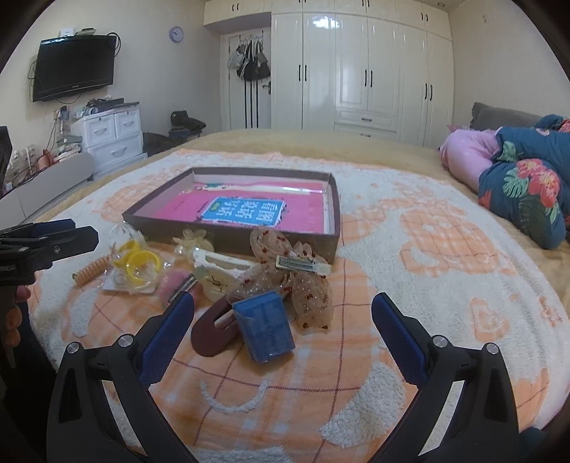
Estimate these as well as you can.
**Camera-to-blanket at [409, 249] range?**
25.3 cm

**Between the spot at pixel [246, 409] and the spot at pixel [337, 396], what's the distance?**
5.9 cm

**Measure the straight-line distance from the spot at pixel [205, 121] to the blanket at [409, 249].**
323.7 cm

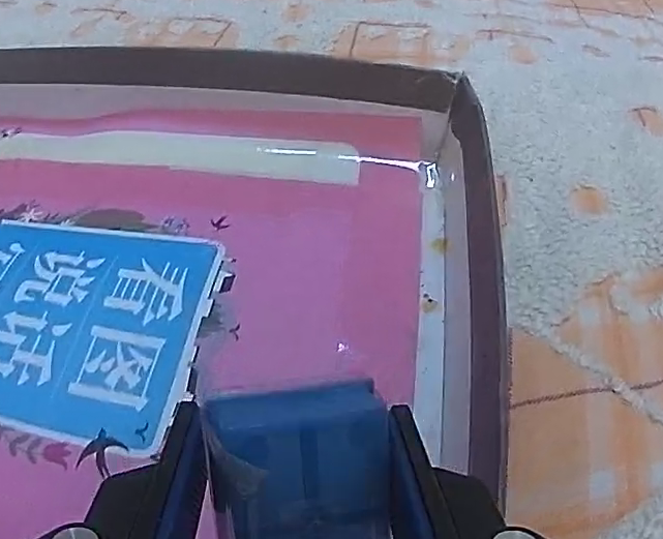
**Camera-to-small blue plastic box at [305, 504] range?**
10.2 cm

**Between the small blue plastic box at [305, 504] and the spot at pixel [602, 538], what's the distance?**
9.2 cm

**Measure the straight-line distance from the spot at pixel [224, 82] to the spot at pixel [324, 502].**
19.6 cm

